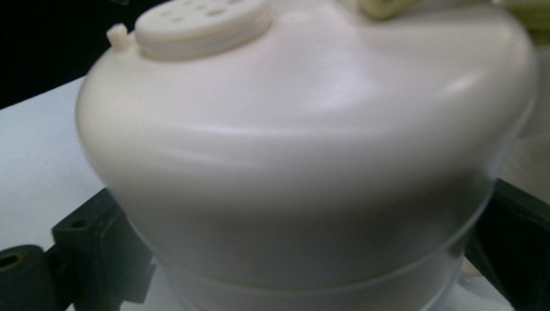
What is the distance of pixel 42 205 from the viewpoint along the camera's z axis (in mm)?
192

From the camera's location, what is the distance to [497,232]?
66 millimetres

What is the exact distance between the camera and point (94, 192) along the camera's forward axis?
19.4 cm

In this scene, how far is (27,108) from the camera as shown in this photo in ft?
1.02

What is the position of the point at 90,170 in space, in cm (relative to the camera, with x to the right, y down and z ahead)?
(-14.1, 1.2, 21.4)

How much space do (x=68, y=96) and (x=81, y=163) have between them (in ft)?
0.48

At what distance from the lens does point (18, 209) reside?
0.630 feet

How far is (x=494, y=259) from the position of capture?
0.220ft

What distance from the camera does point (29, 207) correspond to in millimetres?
191

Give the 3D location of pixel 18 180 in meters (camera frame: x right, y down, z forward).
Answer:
(-0.197, 0.020, 0.216)

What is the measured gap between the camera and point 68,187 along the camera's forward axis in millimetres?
202

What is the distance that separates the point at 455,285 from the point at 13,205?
0.882ft

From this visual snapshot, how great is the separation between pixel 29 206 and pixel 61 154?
5.5cm

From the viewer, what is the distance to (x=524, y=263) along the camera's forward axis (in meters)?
0.06

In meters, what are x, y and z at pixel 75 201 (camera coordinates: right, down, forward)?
(-0.135, 0.031, 0.190)
